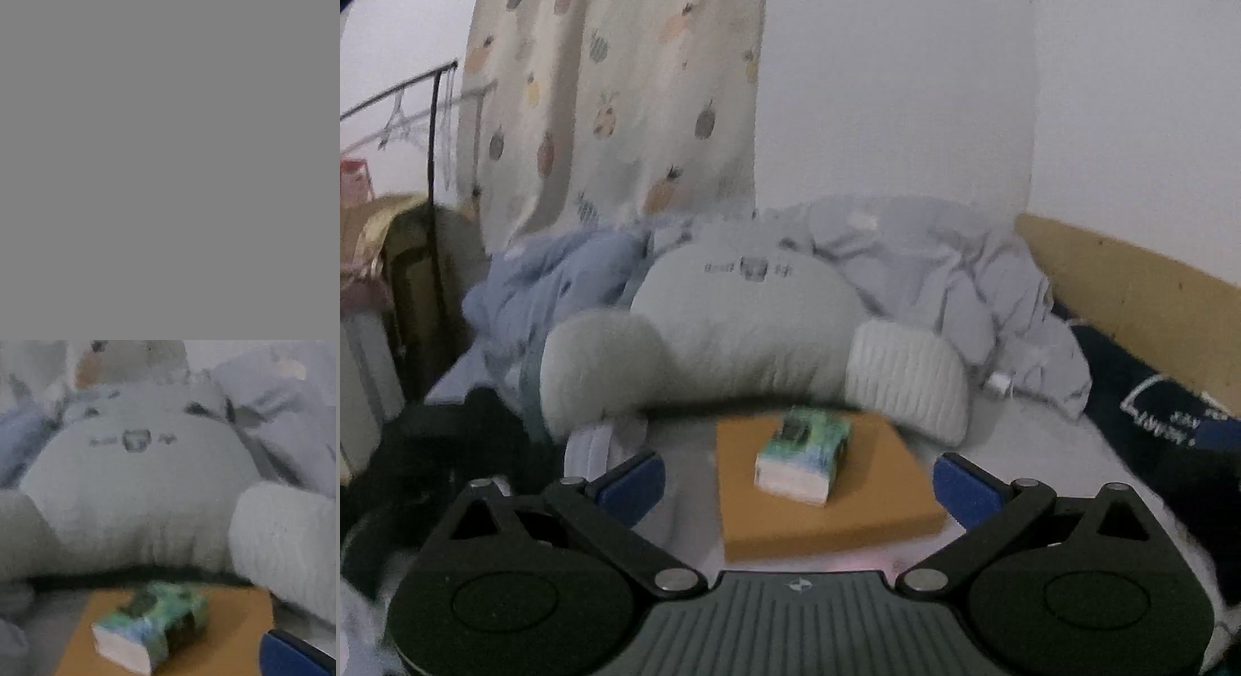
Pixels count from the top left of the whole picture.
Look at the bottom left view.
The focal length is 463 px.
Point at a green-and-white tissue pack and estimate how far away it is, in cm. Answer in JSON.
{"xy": [154, 622], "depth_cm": 55.6}
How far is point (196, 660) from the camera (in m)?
0.55
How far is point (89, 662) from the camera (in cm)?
58.5
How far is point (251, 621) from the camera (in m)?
0.60
